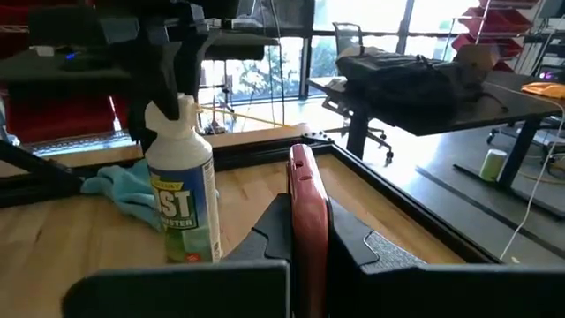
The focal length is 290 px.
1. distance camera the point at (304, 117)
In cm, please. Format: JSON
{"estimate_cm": 322.1}
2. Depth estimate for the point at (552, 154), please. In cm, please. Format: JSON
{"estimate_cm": 248.3}
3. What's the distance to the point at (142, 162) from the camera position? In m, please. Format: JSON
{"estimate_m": 0.481}
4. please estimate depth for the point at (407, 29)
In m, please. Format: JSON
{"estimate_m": 3.714}
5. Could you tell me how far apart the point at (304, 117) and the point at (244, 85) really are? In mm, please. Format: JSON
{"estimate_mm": 839}
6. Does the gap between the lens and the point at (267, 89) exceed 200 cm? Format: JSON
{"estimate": true}
